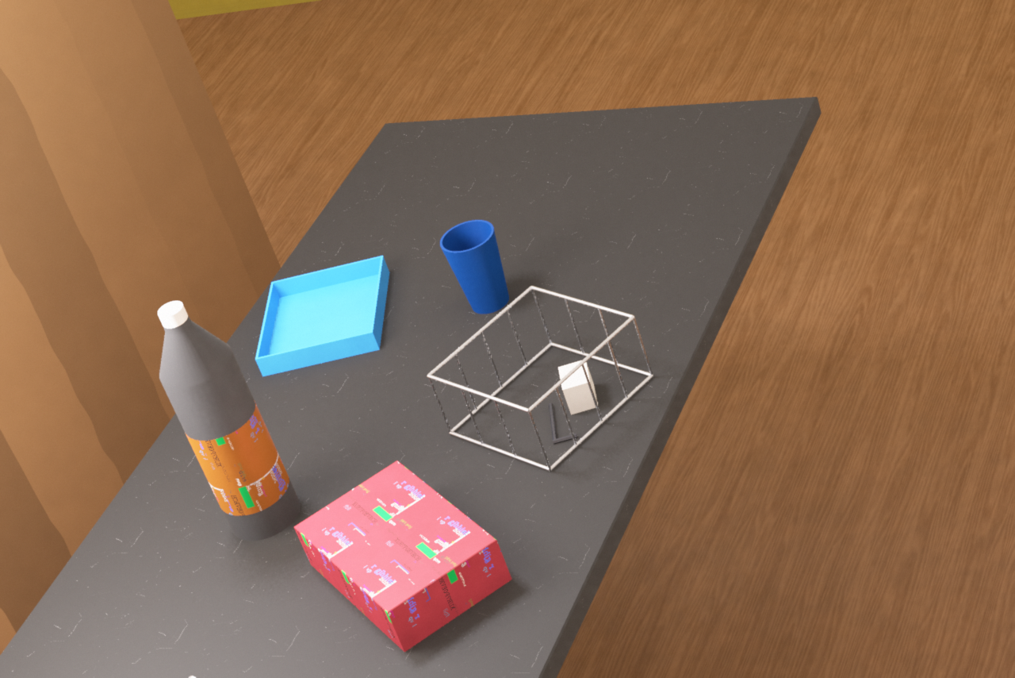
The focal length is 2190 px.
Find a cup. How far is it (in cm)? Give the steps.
Pixel: (476, 264)
Edge pixels: (460, 224), (502, 307)
Span in the image = √((502 - 460)² + (307 - 224)²) = 93 px
True span ≈ 12.1 cm
Distance = focal length × true span / span in the image = 2190 × 12.1 / 93 = 284.9 cm
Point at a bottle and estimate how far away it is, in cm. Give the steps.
Pixel: (225, 428)
Edge pixels: (186, 434), (255, 403)
Span in the image = √((255 - 186)² + (434 - 403)²) = 76 px
True span ≈ 8.6 cm
Distance = focal length × true span / span in the image = 2190 × 8.6 / 76 = 247.8 cm
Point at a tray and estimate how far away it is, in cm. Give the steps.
Pixel: (323, 316)
Edge pixels: (261, 330), (384, 301)
Span in the image = √((384 - 261)² + (330 - 301)²) = 126 px
True span ≈ 17.6 cm
Distance = focal length × true span / span in the image = 2190 × 17.6 / 126 = 305.9 cm
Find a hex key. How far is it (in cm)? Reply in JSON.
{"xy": [553, 428], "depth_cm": 258.9}
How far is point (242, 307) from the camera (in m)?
3.554
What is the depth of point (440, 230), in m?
3.049
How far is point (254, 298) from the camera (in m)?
3.585
